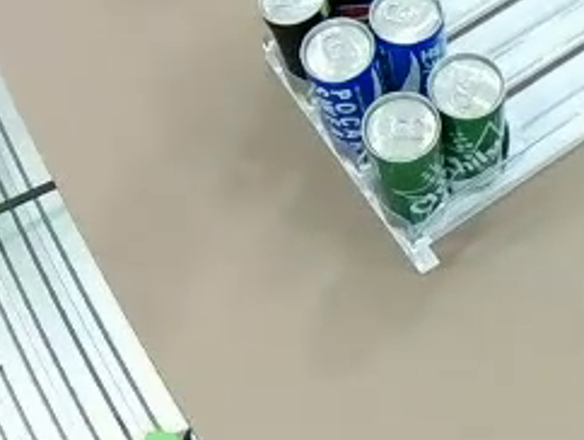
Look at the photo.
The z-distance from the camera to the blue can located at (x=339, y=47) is 591 millimeters.
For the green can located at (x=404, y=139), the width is 48 millimeters.
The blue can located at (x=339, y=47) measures 49 millimeters across.
